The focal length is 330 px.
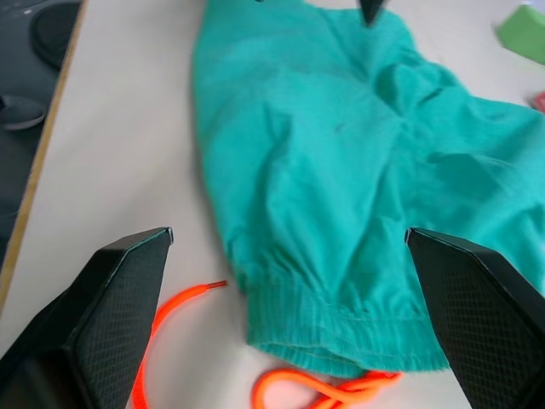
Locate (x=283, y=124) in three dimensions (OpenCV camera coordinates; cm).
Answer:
(0.5, -3.7, 16.1)

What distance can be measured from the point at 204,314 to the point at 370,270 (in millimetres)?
70

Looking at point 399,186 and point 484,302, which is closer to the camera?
point 484,302

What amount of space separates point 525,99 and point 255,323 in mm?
367

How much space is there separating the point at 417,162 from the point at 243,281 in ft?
0.444

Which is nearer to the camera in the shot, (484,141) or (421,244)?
(421,244)

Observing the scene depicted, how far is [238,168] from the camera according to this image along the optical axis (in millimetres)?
146

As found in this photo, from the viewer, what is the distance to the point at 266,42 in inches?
8.28

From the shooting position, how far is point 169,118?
17.1 cm

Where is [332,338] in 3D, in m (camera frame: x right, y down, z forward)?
(0.022, 0.051, 0.123)

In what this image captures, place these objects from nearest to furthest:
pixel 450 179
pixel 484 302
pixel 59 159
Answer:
pixel 484 302 < pixel 59 159 < pixel 450 179

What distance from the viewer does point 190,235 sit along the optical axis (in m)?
0.139

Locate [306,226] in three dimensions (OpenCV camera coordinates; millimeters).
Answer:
(14, 10, 139)

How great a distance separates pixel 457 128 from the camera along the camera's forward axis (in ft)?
0.797

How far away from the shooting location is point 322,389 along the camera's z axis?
0.123 meters

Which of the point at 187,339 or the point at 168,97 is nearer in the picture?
the point at 187,339

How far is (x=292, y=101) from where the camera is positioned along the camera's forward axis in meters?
0.171

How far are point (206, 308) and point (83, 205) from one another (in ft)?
0.217

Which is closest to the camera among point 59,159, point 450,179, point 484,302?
point 484,302

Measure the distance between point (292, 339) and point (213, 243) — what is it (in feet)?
0.163

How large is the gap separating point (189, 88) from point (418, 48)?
0.740 feet

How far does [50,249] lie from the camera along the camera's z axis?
0.123 m

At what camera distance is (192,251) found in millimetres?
136
